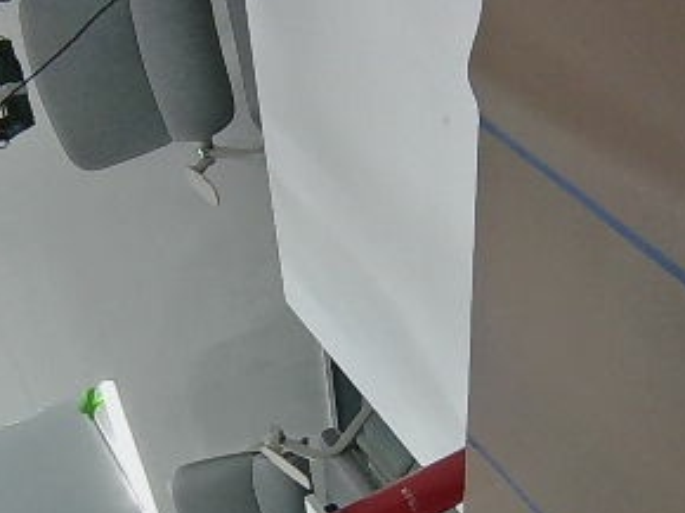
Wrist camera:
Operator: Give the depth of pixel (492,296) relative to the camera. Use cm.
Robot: 101.5 centimetres
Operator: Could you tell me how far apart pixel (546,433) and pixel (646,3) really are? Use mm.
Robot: 452 millimetres
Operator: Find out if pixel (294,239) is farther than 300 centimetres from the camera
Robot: no
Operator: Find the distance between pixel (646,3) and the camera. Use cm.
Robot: 69.8 centimetres
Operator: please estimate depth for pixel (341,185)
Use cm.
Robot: 150.8 centimetres
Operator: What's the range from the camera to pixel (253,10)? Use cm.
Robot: 155.0 centimetres
